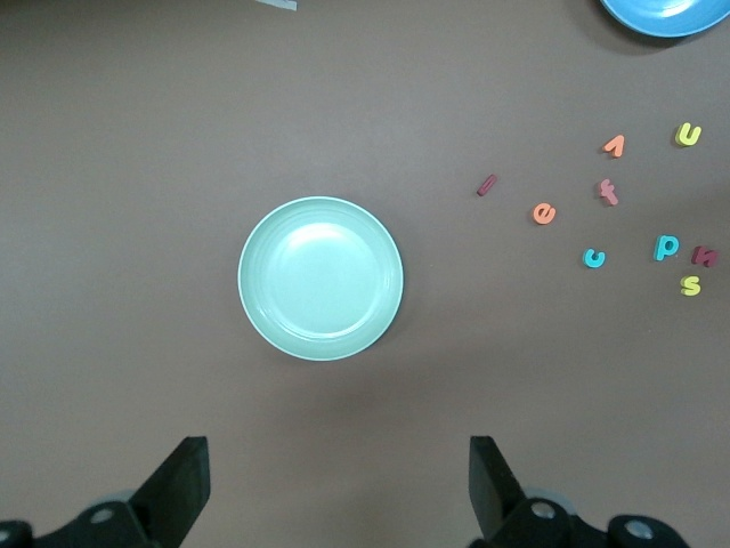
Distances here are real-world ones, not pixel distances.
**What's the as-the-crow-flies distance from pixel (222,201) to pixel (463,336)? Tell me briefly.**
I get 34.4 cm.

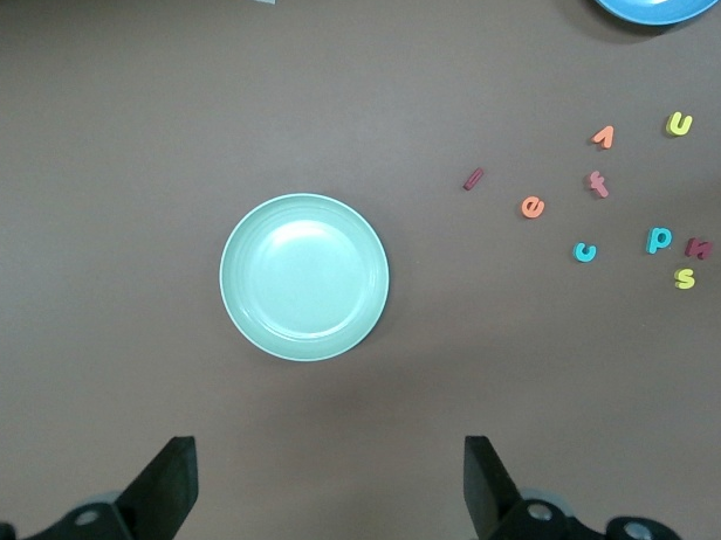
**What's the as-the-crow-flies distance from pixel (483,80) to pixel (107,130)? Tell me briefly.**
I get 44.9 cm.

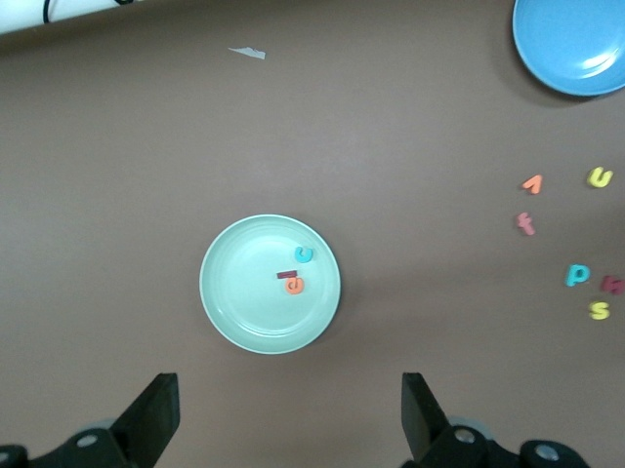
**What's the as-the-crow-flies distance from pixel (384,364) to pixel (569,329)? Tell me briefly.**
I get 26.8 cm.

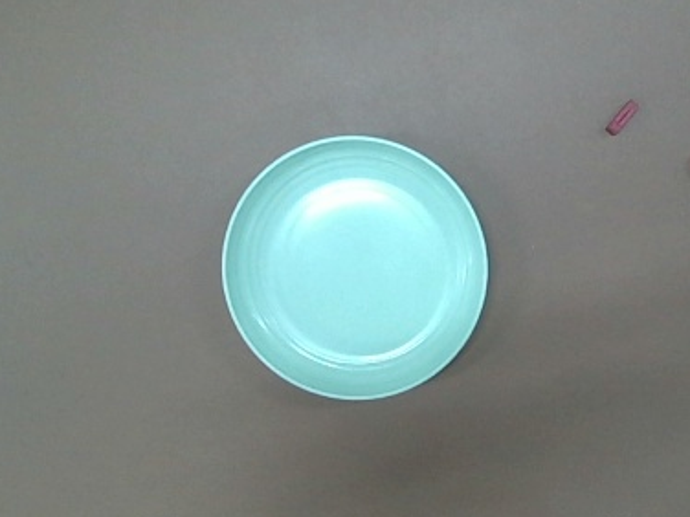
**What's the as-the-crow-flies distance from pixel (562,325) to pixel (342,321)? Tell me briefly.**
I get 17.2 cm.

